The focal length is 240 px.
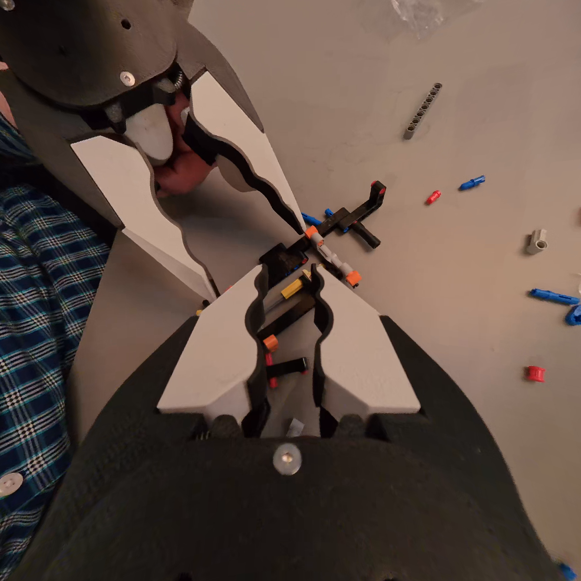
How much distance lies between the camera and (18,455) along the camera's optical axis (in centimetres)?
14.0

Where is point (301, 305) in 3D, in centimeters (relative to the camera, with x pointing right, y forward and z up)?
(0.8, 17.6, -1.1)

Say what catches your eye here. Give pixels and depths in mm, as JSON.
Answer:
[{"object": "long grey beam", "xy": [422, 110], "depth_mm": 203}, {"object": "yellow axle", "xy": [292, 287], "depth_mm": 177}]

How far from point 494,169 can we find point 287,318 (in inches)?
7.82

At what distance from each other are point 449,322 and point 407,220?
0.268 feet

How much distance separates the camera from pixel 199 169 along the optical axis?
0.179 m

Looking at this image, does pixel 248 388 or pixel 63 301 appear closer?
pixel 248 388

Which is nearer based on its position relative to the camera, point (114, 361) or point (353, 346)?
point (353, 346)

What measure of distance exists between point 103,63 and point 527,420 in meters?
0.292

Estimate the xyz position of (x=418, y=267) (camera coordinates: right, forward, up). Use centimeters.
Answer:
(9.4, 17.9, 1.7)

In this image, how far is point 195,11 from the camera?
29.1 cm

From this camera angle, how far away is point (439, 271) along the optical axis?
0.176 m

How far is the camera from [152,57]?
4.57 inches

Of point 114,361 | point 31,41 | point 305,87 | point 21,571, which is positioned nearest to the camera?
point 21,571

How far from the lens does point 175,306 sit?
7.77 inches

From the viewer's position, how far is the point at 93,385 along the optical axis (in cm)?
18.9

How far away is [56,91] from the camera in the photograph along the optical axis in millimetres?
103

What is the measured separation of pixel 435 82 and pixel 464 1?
0.342ft
